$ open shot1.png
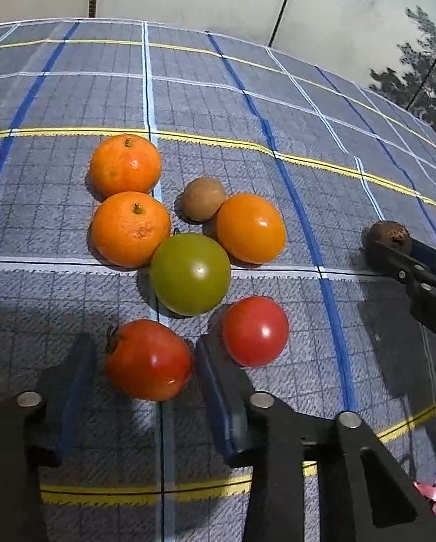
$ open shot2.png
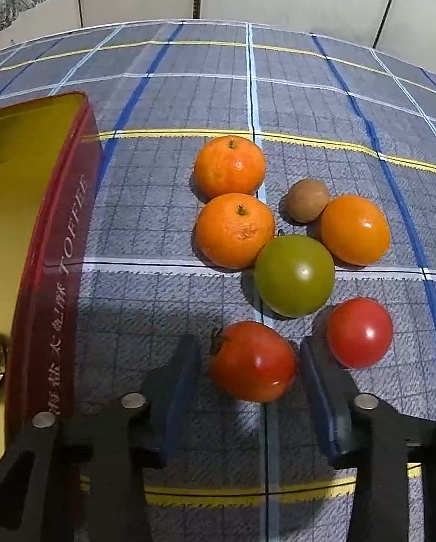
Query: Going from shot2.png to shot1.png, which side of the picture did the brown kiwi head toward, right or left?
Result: Left.
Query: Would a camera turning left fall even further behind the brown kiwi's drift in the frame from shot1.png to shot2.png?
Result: Yes.
